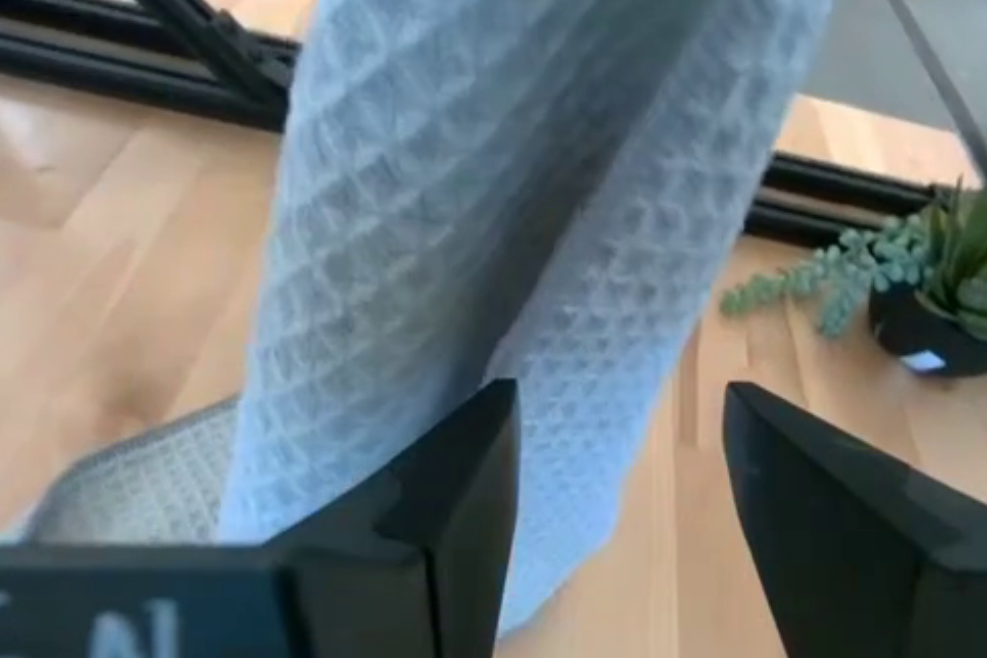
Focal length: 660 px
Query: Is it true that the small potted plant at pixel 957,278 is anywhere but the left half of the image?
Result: yes
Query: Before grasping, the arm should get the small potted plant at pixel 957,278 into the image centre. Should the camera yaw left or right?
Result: right
